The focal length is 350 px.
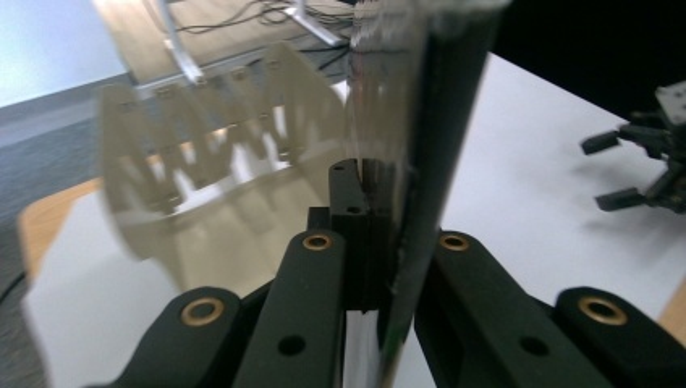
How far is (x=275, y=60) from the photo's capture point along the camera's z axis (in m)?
0.343

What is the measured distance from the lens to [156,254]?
287 millimetres

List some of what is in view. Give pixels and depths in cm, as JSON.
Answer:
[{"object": "rack", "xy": [219, 152], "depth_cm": 38.1}]

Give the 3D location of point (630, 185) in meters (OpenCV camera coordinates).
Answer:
(0.381, -0.011, 0.458)

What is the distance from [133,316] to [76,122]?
154.2 centimetres

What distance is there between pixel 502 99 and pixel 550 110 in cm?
7.6

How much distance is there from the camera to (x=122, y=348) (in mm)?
311

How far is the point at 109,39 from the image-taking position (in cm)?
145.9

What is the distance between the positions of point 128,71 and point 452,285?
1944mm

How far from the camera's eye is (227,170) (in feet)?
1.322

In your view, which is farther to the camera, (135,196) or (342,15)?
(342,15)

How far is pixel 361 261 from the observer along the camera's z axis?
8.6cm

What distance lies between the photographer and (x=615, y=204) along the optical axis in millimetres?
383

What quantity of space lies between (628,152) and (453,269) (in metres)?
0.585

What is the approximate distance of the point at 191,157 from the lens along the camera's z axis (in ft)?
1.207

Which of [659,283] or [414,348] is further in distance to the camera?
[659,283]

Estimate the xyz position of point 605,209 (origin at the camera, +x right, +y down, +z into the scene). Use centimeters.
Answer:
(29.8, 1.8, 39.2)

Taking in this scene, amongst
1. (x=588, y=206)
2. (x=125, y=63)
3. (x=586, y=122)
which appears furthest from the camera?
(x=125, y=63)
